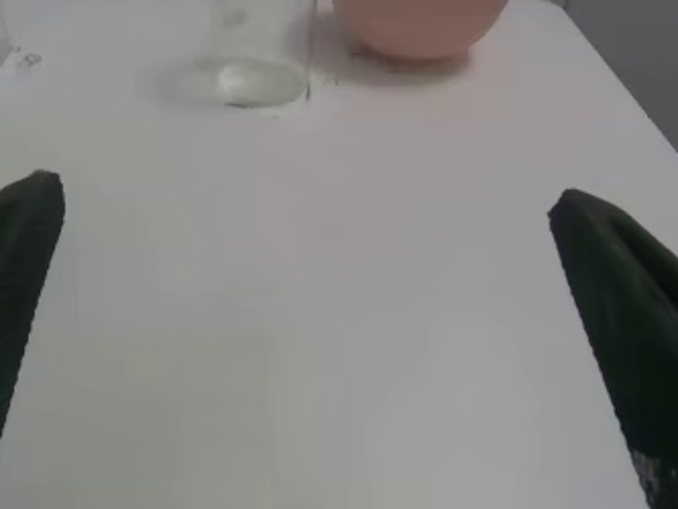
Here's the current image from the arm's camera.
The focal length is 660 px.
What is the distance between the camera and pixel column 214, row 115 (inches)? Number only.
17.8
Under 6 in from the camera, pixel column 143, row 212? True or false?
False.
Pixel column 473, row 312 — depth (inches)? Number only.
13.5
Straight-line distance, pixel column 664, row 259 to pixel column 214, row 115 (inches)? Number only.
15.2
Has pixel column 617, row 147 got more than 10 in of space between it and the camera? True or false?
True.
